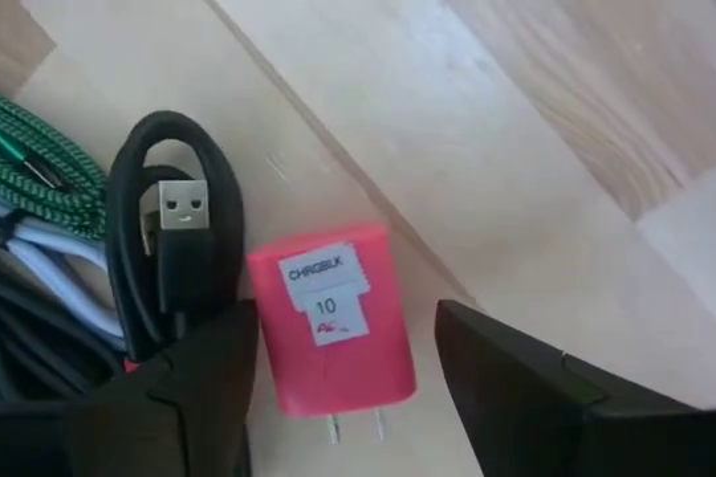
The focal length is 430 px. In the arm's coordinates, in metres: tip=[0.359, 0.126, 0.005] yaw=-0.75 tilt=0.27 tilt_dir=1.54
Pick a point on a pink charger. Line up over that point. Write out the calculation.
Pink charger: pixel (330, 322)
Where the gripper would land: (349, 314)
Gap right in the picture ≈ -0.003 m
Gap up in the picture ≈ 0.004 m
Picture right, in the arm's axes = (cos(yaw), sin(yaw)) = (cos(-0.75), sin(-0.75)) = (0.732, -0.682)
Picture up, in the arm's axes = (-sin(yaw), cos(yaw)) = (0.682, 0.732)
Move = gap right × picture right + gap up × picture up = -0.003 × (0.732, -0.682) + 0.004 × (0.682, 0.732) = (0.001, 0.005) m
Goal = tip + move = (0.359, 0.126) + (0.001, 0.005) = (0.360, 0.131) m
Length of the move = √(0.001² + 0.005²) = 0.005 m
Already lined up (within 0.02 m)? 0.005 < 0.02, so yes
